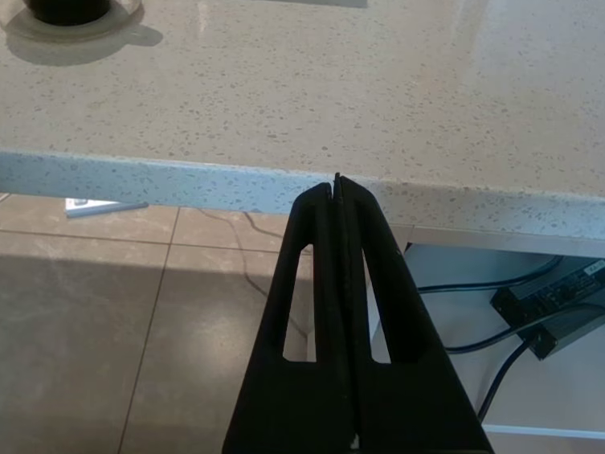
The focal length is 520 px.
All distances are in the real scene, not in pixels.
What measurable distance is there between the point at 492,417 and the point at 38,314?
3.423 ft

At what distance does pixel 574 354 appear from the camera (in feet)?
2.221

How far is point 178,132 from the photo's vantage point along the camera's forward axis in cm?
32.0

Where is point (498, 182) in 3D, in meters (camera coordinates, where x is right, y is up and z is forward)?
(0.120, 0.028, 0.319)

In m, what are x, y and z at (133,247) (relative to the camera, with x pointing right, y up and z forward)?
(-0.444, -0.053, 1.338)

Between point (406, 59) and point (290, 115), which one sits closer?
point (290, 115)

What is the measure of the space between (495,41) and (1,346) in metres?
1.208

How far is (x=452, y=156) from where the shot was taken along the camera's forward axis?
32.7cm

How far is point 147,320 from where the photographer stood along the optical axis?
1225 millimetres

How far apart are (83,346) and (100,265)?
0.218m

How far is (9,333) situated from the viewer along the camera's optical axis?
1.184 m

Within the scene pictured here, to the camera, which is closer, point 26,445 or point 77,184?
point 77,184

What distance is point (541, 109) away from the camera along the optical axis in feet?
1.191

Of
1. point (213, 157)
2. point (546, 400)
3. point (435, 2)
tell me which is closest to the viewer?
point (213, 157)

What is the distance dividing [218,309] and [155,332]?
0.508ft

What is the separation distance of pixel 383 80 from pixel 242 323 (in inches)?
37.63

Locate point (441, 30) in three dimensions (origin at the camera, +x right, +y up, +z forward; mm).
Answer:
(111, 159, 415)

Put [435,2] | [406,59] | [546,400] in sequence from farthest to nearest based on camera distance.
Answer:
[546,400], [435,2], [406,59]

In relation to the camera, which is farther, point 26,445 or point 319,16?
point 26,445

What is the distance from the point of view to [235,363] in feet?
3.871

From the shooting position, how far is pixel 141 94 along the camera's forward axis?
341 mm

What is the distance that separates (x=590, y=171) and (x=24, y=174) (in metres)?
0.359

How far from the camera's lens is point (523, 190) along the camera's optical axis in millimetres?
318
